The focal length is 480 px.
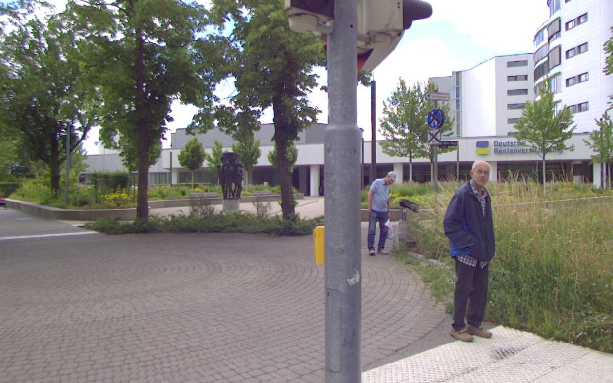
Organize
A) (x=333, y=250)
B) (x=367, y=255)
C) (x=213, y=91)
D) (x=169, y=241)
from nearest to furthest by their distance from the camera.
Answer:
(x=367, y=255) < (x=333, y=250) < (x=169, y=241) < (x=213, y=91)

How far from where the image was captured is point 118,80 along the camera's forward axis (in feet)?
45.4

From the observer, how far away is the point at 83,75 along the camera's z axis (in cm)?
1452

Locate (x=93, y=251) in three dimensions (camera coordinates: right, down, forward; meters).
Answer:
(-4.51, 1.23, 10.45)

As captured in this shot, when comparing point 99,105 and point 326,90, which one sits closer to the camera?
point 326,90

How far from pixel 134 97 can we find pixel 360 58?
1474cm

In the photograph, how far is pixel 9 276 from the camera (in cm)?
787

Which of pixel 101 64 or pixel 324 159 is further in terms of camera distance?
pixel 324 159

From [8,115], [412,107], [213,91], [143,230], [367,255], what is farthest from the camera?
[412,107]

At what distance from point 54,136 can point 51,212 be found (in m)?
7.69

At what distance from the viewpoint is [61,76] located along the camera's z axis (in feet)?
76.7

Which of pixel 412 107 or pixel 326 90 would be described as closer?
pixel 326 90

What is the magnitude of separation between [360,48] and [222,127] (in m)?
13.3

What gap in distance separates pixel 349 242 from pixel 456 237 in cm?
723

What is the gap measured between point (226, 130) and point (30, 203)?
1529 centimetres

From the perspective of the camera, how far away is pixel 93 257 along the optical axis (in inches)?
380

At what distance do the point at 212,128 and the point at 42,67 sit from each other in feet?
33.7

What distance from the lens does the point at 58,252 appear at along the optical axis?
10.4 metres

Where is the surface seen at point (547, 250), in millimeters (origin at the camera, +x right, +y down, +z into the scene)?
(2790, 654, 5521)

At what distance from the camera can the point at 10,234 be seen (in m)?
14.1

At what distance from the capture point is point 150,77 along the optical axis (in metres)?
16.3

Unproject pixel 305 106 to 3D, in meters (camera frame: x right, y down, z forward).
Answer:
(-0.02, -2.21, 12.94)

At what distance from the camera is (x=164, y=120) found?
53.7 ft
